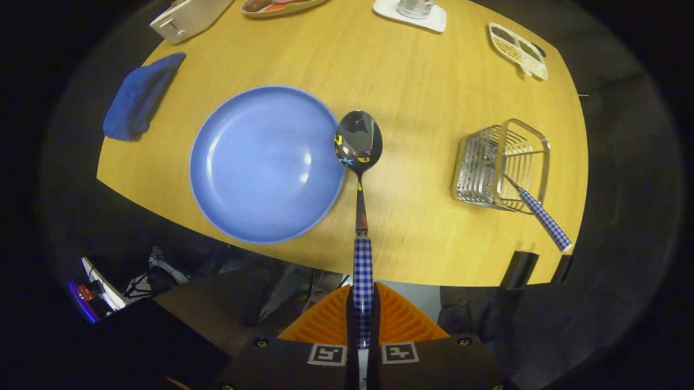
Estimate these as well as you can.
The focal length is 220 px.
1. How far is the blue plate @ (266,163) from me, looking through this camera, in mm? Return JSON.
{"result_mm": 267}
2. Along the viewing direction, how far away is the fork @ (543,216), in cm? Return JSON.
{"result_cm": 14.5}
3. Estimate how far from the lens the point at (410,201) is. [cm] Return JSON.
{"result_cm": 27.2}
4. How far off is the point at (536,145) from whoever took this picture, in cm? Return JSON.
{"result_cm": 26.3}
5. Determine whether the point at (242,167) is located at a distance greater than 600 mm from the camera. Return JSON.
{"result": false}
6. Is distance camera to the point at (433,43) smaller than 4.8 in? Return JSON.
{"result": false}
